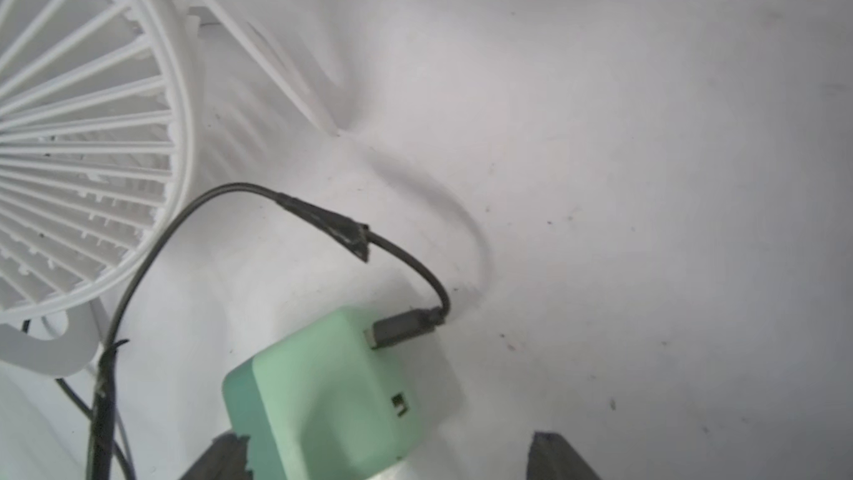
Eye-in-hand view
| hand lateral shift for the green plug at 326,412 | left by 0.7 inches |
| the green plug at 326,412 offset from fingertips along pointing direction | 0.4 inches |
